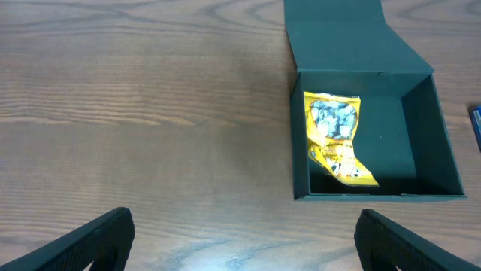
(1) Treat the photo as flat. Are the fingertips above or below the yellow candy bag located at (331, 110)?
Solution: Below
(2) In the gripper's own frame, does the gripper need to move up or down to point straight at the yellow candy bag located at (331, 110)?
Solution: Down
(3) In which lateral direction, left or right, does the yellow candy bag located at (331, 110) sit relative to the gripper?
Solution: Right
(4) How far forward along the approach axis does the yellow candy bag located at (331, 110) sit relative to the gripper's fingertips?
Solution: About 11.5 in
